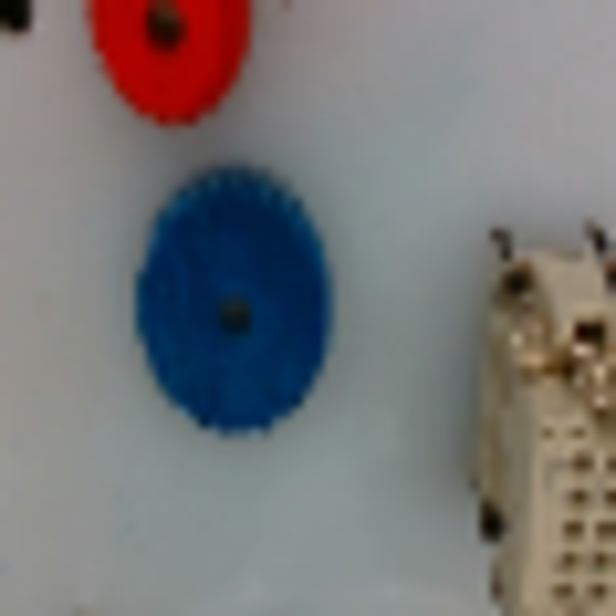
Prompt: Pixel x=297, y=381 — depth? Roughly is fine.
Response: 0.31 metres

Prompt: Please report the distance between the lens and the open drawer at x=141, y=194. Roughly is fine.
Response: No open drawer in view, so I can't say.

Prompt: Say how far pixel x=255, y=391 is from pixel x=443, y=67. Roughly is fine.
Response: 0.15 metres

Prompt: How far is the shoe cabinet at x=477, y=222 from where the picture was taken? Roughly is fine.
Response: I can't spot any shoe cabinet.

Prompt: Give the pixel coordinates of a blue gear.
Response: x=234, y=297

